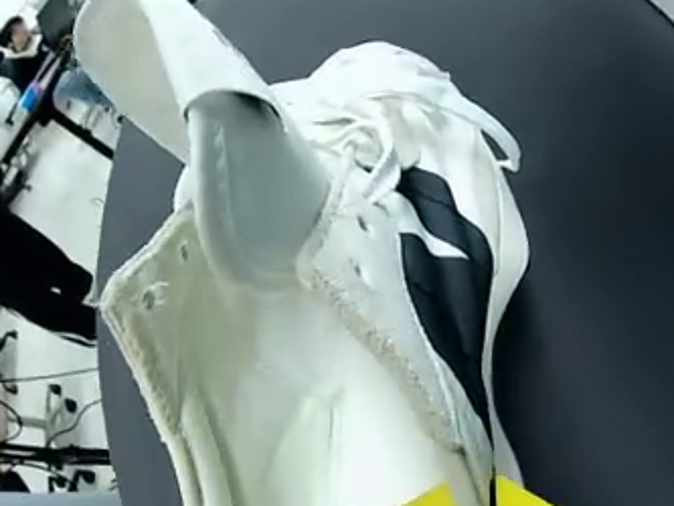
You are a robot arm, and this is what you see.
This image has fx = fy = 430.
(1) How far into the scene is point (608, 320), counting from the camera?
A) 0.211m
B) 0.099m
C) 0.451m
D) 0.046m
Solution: A
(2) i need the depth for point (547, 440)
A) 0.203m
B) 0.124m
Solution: A
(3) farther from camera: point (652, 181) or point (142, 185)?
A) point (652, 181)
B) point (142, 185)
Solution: B
